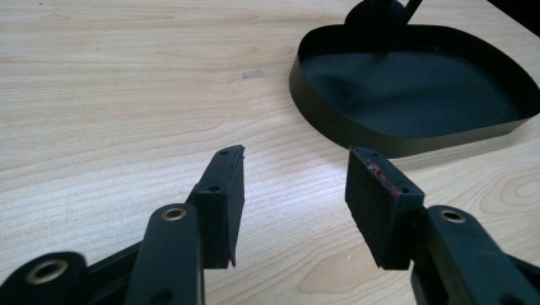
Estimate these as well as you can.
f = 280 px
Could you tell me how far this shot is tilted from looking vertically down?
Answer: 38°
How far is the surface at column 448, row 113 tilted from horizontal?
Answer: 1°
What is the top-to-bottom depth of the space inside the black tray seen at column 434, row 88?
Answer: 0.026m
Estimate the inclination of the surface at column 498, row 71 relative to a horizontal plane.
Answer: 89°
